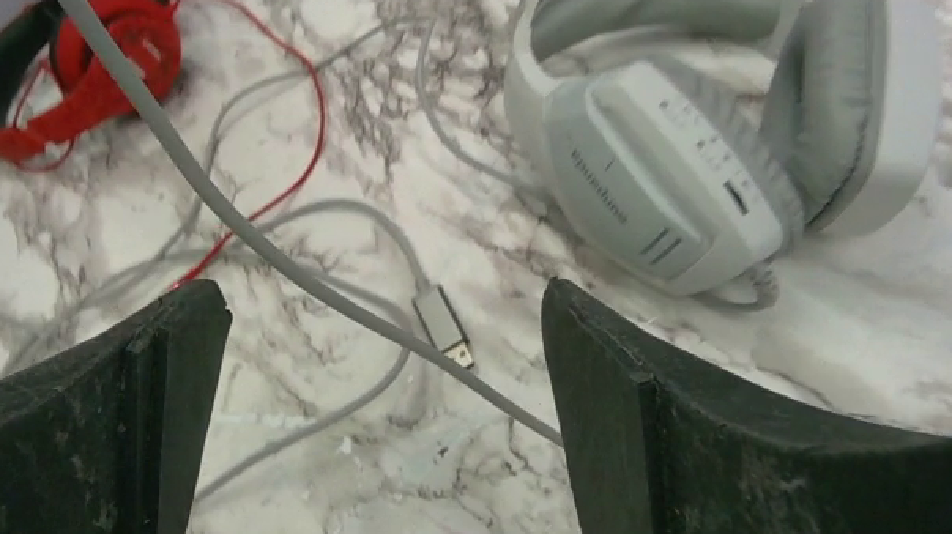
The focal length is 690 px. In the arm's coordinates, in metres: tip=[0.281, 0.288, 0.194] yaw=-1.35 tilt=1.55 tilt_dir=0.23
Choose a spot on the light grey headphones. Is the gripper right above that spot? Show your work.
Light grey headphones: pixel (694, 191)
Going straight down, the gripper lands at: (491, 516)
Offset right in the picture ~ 0.098 m
Offset up in the picture ~ 0.093 m
Picture right, in the arm's axes = (cos(yaw), sin(yaw)) = (cos(-1.35), sin(-1.35)) = (0.219, -0.976)
Picture up, in the arm's axes = (-sin(yaw), cos(yaw)) = (0.976, 0.219)
Move = offset right * picture right + offset up * picture up = 0.098 * (0.219, -0.976) + 0.093 * (0.976, 0.219) = (0.112, -0.075) m
Goal = tip + move = (0.281, 0.288) + (0.112, -0.075) = (0.393, 0.213) m
Length of the move = sqrt(0.112**2 + (-0.075)**2) = 0.135 m
Lined up (within 0.02 m)? 0.135 >= 0.02, so no
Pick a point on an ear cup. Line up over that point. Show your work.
Ear cup: pixel (820, 117)
Going straight down, the gripper lands at: (491, 516)
Offset right in the picture ~ 0.149 m
Offset up in the picture ~ 0.113 m
Picture right, in the arm's axes = (cos(yaw), sin(yaw)) = (cos(-1.35), sin(-1.35)) = (0.219, -0.976)
Picture up, in the arm's axes = (-sin(yaw), cos(yaw)) = (0.976, 0.219)
Move = offset right * picture right + offset up * picture up = 0.149 * (0.219, -0.976) + 0.113 * (0.976, 0.219) = (0.143, -0.121) m
Goal = tip + move = (0.281, 0.288) + (0.143, -0.121) = (0.424, 0.167) m
Length of the move = sqrt(0.143**2 + (-0.121)**2) = 0.187 m
Lined up before moving (within 0.02 m)? 0.187 >= 0.02, so no
